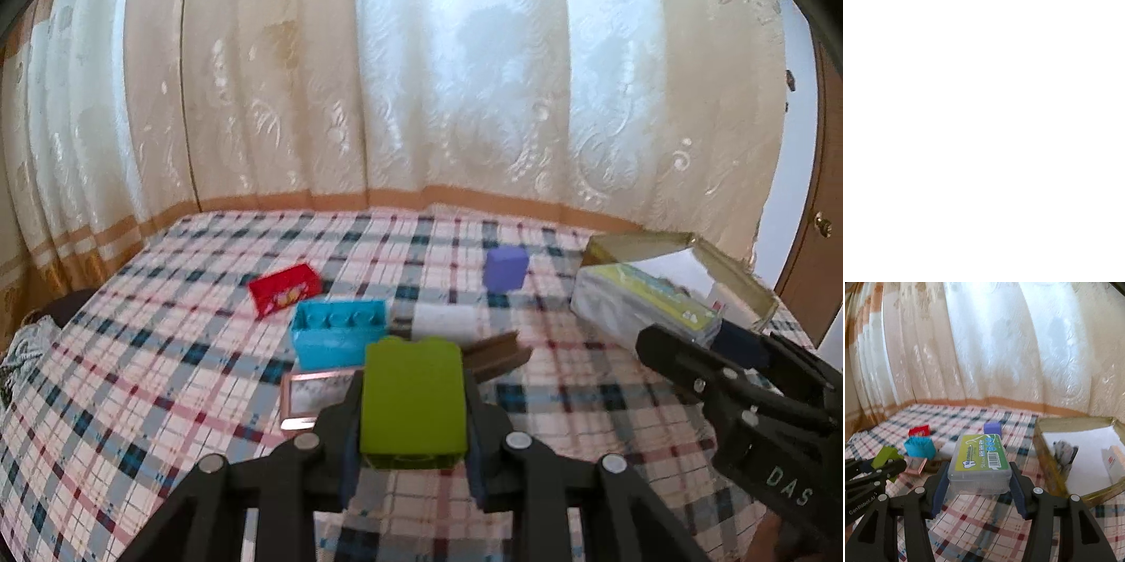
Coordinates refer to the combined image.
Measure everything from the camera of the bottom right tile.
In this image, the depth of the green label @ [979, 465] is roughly 102mm.
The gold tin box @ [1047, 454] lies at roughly 186mm from the camera.
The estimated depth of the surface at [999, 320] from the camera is 307mm.
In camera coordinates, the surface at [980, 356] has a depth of 402mm.
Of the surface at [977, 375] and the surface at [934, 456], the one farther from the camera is the surface at [977, 375].
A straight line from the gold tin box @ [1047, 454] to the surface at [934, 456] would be 226mm long.
